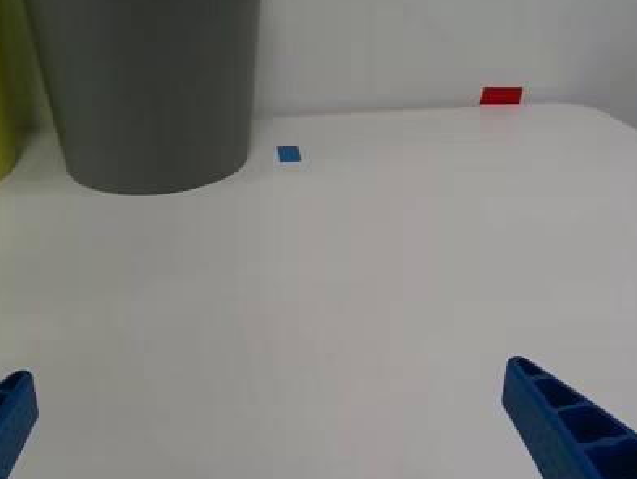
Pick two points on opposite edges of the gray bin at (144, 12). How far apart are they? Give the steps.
Actual size ≈ 16.4 cm
Edge pixels: (31, 26), (257, 26)
Size in the image = 257 − 31 = 226 px
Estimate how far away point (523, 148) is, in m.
0.569
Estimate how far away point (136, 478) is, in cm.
25.1
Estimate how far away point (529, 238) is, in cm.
42.0
